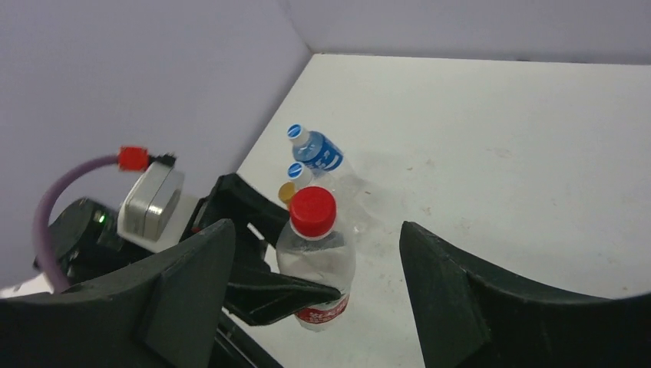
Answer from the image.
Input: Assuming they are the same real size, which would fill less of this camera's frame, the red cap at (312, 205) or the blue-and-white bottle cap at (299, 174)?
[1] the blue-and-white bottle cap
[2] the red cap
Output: [1] the blue-and-white bottle cap
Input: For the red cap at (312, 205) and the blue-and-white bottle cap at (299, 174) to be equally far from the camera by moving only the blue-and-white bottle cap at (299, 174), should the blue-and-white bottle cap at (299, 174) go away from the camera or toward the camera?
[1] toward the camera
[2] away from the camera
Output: [1] toward the camera
